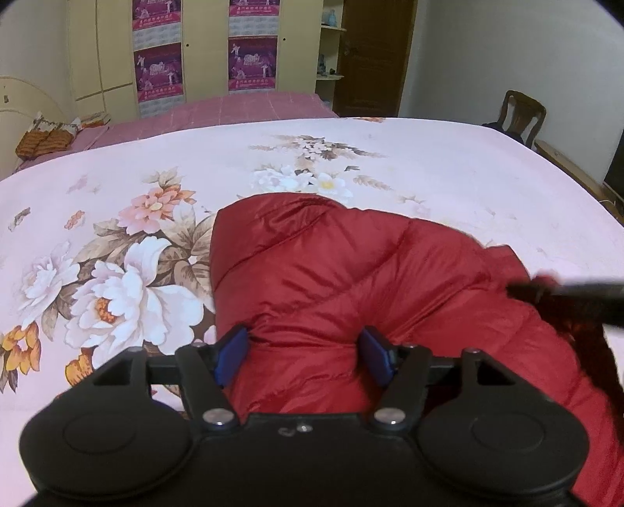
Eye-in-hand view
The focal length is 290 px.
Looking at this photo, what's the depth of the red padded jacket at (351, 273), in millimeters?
156
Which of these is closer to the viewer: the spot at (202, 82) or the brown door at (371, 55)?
spot at (202, 82)
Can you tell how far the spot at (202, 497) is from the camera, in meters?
0.038
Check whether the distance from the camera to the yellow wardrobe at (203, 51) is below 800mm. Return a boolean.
False
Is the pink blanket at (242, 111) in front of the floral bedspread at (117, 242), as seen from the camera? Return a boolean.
False
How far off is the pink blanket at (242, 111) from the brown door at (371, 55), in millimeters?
1976
